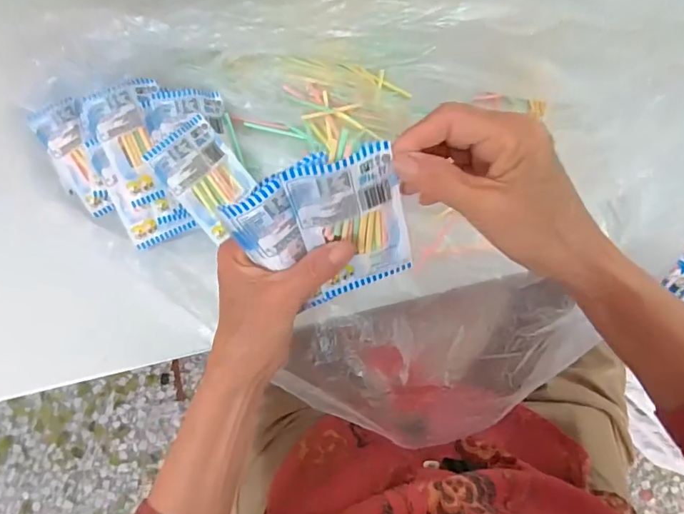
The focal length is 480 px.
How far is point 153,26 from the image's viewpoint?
0.32 meters

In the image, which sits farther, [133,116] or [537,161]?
[133,116]

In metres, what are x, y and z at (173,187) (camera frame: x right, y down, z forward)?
(-0.142, -0.059, 0.403)

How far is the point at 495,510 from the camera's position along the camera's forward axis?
305 millimetres

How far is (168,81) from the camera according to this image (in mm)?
435

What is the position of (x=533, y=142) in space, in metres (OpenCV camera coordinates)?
(0.098, -0.058, 0.243)

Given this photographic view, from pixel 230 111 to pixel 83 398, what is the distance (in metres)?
0.85

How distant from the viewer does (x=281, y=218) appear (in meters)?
0.28

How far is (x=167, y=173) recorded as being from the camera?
39.9 cm

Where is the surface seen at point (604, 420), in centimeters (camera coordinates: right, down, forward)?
(27.2, 16.9, 49.4)

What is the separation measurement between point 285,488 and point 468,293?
25.3 cm

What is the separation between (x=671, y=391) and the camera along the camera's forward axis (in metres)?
0.29

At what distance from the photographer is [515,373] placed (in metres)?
0.40

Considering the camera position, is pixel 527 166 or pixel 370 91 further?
pixel 370 91

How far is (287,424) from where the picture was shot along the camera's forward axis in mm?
495

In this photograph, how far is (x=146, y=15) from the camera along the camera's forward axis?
31.9cm

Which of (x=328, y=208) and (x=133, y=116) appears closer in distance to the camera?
(x=328, y=208)

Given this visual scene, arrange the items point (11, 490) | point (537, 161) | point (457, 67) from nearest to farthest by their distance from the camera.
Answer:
point (537, 161) → point (457, 67) → point (11, 490)

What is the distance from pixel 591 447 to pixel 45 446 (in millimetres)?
1040

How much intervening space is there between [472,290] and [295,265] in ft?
0.68

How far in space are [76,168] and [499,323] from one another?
0.41 m

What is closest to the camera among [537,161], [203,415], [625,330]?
[537,161]

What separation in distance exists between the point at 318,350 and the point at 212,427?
125 mm
